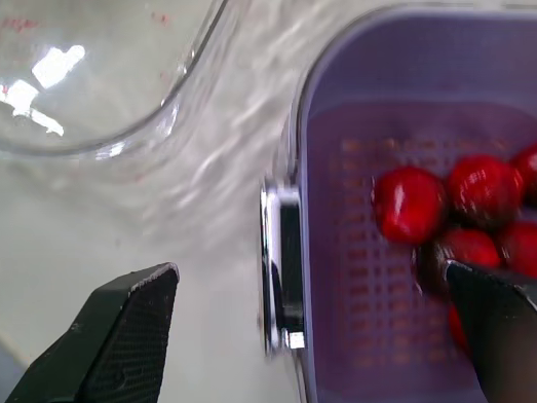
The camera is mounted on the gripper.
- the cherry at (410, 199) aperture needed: 2.9 centimeters.
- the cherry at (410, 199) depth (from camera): 16.2 centimeters.
